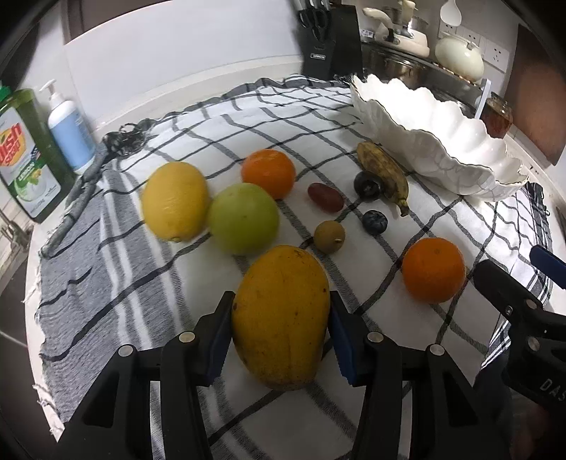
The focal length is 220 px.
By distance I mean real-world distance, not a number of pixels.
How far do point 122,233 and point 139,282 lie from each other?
0.063 m

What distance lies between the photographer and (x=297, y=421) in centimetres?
9.1

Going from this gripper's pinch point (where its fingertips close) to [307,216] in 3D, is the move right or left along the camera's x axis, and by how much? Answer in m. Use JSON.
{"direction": "right", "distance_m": 0.022}

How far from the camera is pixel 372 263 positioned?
0.489 feet

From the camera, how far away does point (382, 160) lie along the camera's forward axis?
0.589ft

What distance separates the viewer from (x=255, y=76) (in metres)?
0.391

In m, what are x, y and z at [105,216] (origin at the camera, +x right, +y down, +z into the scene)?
(-0.171, -0.024, 0.161)

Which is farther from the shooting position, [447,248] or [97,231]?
[97,231]

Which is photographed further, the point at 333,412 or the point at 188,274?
the point at 188,274

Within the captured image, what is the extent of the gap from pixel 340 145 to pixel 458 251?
18.1 centimetres

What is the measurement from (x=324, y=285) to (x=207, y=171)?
0.570 ft

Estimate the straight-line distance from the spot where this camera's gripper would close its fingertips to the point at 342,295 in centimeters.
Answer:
4.1

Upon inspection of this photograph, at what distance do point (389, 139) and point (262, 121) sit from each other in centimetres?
17.5

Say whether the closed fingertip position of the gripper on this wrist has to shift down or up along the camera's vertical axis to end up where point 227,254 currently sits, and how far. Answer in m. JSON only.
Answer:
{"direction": "up", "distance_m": 0.024}

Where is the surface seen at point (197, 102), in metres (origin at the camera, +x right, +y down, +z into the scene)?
(-0.156, -0.260, 0.330)

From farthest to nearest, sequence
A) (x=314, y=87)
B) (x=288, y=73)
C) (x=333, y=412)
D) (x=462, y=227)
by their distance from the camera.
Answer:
(x=288, y=73), (x=314, y=87), (x=462, y=227), (x=333, y=412)

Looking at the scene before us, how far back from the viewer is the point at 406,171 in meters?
0.212

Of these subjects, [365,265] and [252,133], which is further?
[252,133]

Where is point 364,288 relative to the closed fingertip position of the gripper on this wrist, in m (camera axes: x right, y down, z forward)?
(0.057, -0.002, 0.008)

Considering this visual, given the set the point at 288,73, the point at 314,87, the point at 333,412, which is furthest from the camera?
the point at 288,73

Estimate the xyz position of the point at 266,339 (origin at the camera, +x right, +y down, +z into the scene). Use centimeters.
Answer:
(-0.6, 4.2, 8.6)

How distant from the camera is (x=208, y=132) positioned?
0.260 metres

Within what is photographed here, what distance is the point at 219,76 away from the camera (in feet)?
1.130

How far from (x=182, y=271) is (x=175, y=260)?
12 millimetres

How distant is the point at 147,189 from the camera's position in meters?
0.131

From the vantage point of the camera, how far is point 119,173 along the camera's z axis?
0.210m

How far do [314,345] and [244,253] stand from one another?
75 mm
